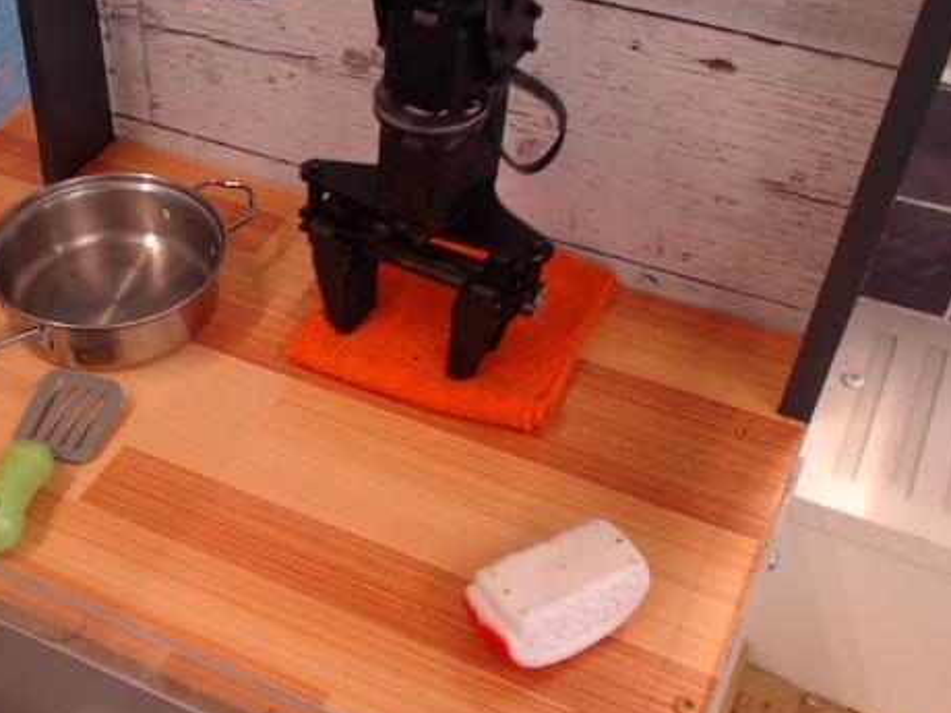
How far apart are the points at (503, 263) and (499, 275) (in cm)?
0.5
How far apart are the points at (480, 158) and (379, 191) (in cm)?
3.9
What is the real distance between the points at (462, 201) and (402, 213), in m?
0.022
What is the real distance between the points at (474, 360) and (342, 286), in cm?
6.1
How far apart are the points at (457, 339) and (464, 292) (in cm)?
2.3
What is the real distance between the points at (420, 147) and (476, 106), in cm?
2.3
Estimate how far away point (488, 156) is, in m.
0.462
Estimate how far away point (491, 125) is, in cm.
45.2
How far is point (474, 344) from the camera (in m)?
0.468
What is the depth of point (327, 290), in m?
0.495
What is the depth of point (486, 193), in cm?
47.1
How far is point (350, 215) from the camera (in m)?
0.484
